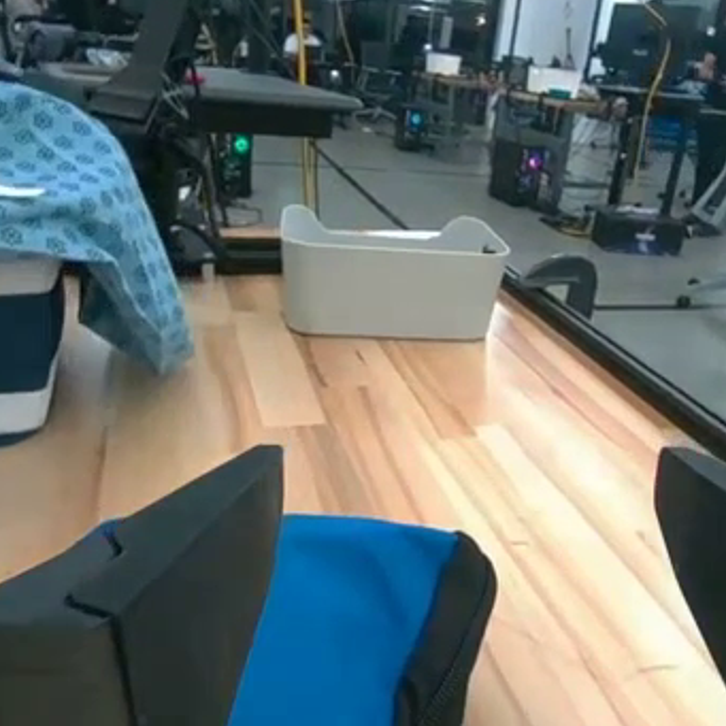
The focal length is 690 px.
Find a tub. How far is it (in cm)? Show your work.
Location: (390, 275)
Edge pixels: (281, 269), (500, 279)
Size in the image = sqrt((500 - 281)^2 + (279 - 269)^2) = 219 px
Actual size ≈ 18.3 cm
Distance = focal length * actual size / size in the image = 690 * 18.3 / 219 = 57.7 cm
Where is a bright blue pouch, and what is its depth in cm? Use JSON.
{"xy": [350, 592], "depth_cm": 22.7}
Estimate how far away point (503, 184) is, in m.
5.169
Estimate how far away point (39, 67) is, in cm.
104.3
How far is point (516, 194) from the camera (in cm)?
509.6
